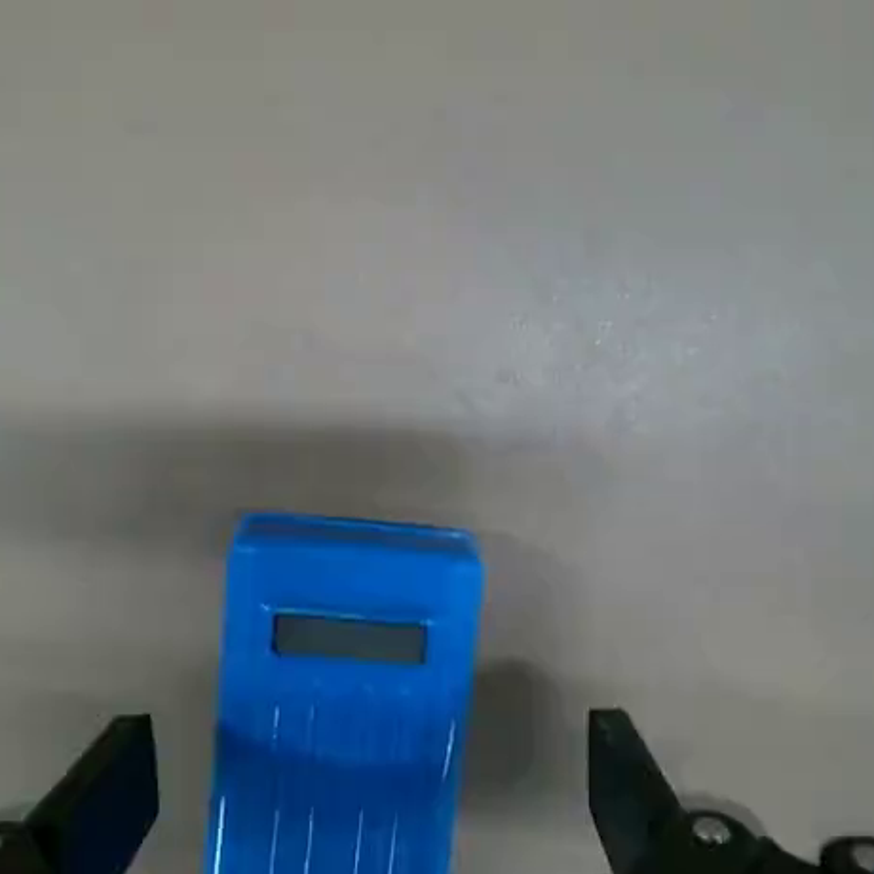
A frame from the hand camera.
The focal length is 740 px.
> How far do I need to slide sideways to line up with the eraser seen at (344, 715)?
0.006 m to the left
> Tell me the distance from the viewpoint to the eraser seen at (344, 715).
0.147 m
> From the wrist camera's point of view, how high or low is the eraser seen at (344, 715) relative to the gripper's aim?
0.004 m up
